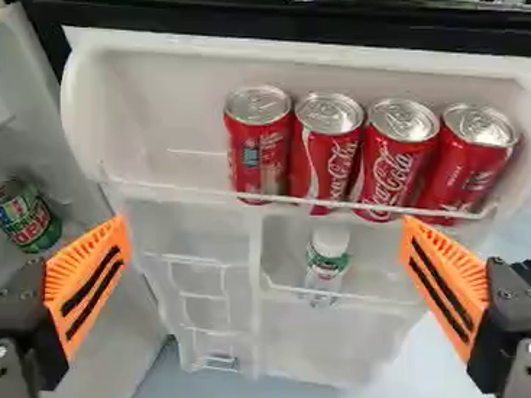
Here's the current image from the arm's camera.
length (the dark can at pixel x=479, y=136): 8.7 cm
less depth (the dark can at pixel x=479, y=136 vs the small white bottle): The dark can
